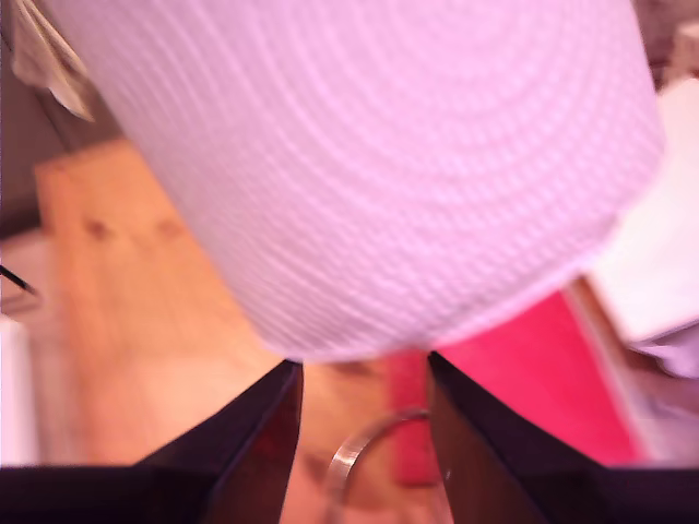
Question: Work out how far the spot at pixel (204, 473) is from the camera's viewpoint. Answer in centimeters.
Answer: The spot at pixel (204, 473) sits about 7.3 centimeters away.

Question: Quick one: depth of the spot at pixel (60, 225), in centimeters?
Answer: Depth: 58.8 centimeters.

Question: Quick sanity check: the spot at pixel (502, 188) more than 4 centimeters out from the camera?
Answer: yes

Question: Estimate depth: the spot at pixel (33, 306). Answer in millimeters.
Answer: It's about 498 millimeters away.

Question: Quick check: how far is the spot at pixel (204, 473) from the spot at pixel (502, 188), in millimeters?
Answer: Roughly 71 millimeters.

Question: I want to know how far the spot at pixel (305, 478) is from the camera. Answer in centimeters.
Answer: 33.2 centimeters.

